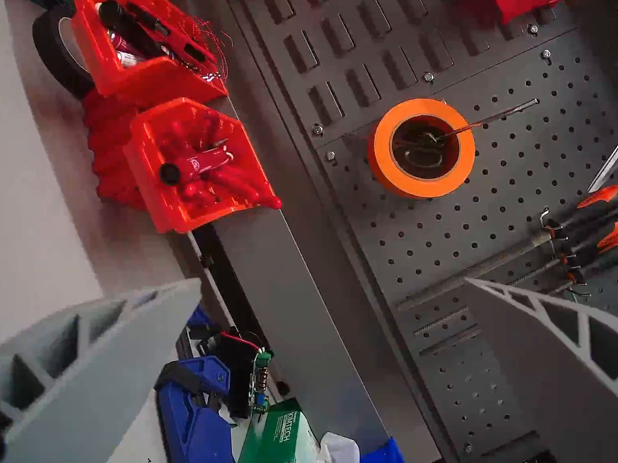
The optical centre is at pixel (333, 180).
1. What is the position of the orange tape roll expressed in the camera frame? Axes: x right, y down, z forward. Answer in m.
(0.094, -0.017, 0.438)
